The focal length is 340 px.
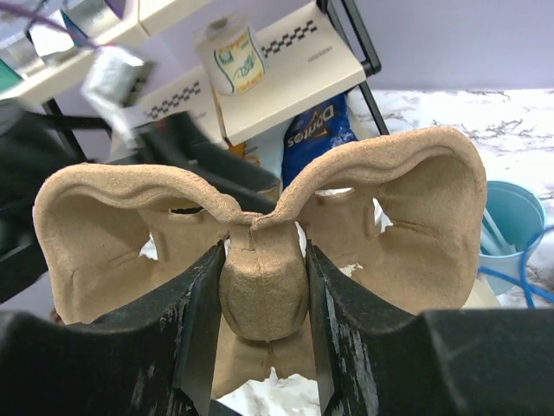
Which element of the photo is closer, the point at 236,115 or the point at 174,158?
the point at 174,158

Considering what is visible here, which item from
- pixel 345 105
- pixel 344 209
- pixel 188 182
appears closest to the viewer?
pixel 188 182

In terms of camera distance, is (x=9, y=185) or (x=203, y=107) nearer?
(x=9, y=185)

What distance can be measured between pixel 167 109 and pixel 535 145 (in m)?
0.661

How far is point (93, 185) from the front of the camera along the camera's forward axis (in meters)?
0.127

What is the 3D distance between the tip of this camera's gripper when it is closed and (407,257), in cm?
7.9

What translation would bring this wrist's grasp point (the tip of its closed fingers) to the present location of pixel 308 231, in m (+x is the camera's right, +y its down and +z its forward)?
(0.022, -0.008, 0.035)

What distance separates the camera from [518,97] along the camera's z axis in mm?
632

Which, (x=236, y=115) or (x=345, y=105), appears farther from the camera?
(x=345, y=105)

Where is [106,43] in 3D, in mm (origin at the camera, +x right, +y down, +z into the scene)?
(-195, -187, 380)

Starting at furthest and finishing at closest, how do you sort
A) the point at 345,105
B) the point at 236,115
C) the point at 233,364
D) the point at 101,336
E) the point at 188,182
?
1. the point at 345,105
2. the point at 236,115
3. the point at 233,364
4. the point at 188,182
5. the point at 101,336

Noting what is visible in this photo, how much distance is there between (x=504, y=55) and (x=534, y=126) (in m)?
0.140

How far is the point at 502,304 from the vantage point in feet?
1.586

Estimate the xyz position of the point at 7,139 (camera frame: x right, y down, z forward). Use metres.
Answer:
(-0.184, -0.048, 0.227)

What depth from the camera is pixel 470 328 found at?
3.3 centimetres

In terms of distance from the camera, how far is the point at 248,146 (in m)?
0.746

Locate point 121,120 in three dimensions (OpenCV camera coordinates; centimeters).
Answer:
(-11.9, -6.7, 25.5)

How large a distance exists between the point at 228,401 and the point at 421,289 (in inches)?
20.08

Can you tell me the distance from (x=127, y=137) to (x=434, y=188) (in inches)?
8.44

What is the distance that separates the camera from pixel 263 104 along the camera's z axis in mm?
538

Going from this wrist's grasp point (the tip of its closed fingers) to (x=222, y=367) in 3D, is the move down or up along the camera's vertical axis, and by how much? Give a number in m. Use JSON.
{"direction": "down", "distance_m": 0.048}

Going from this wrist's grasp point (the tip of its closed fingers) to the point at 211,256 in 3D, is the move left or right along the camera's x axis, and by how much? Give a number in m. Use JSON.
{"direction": "left", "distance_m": 0.020}

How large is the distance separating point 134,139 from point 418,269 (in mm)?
206

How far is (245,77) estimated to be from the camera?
55.6 cm

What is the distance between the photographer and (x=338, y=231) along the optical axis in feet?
0.622

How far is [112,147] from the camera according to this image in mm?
651

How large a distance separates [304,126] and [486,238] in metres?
0.409
